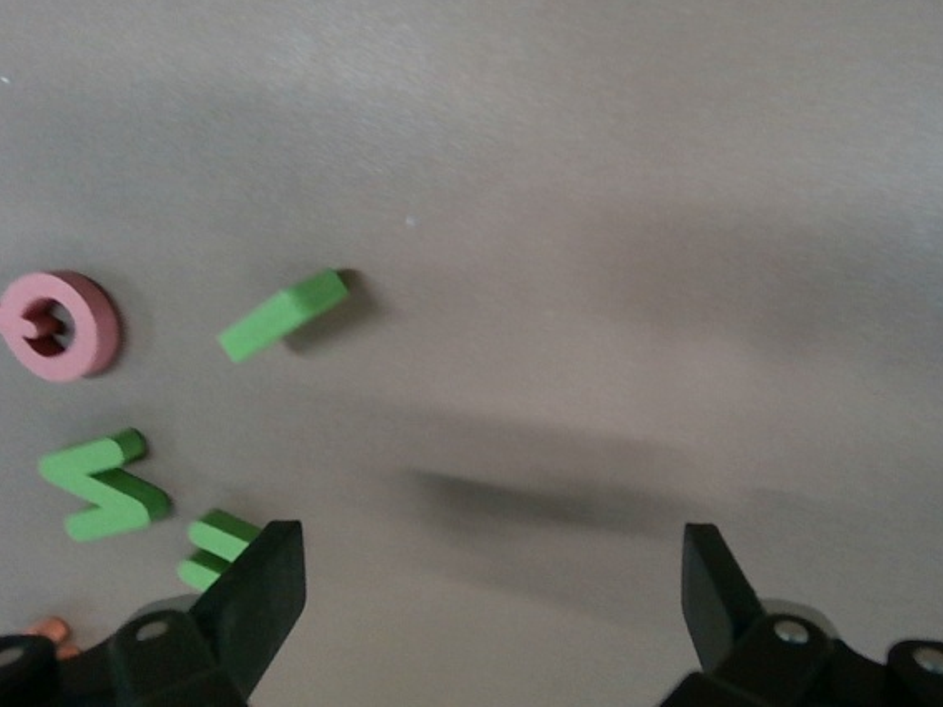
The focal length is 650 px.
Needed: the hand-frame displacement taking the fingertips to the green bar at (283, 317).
Left 5.3 centimetres, up 6.2 centimetres and forward 0.4 centimetres

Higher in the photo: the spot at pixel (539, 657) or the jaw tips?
The jaw tips

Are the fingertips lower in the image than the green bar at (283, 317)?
Yes

